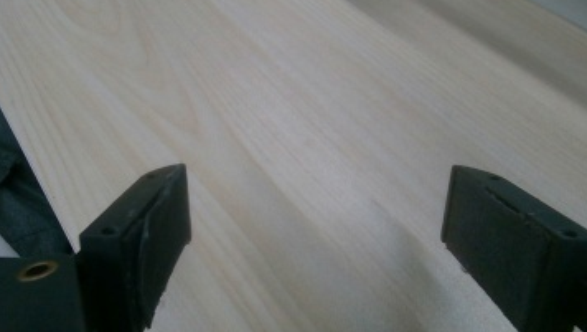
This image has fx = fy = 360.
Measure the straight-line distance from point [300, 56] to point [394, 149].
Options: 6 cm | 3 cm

6 cm

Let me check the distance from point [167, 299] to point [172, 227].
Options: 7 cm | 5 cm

5 cm

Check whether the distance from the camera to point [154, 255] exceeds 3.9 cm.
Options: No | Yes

Yes

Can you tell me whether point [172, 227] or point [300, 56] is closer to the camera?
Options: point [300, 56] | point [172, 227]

point [172, 227]

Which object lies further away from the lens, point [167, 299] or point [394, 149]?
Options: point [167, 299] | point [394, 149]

point [394, 149]

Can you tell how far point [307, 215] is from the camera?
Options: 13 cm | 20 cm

13 cm

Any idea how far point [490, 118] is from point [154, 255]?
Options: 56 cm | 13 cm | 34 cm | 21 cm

13 cm

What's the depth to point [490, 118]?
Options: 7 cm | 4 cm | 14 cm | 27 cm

14 cm

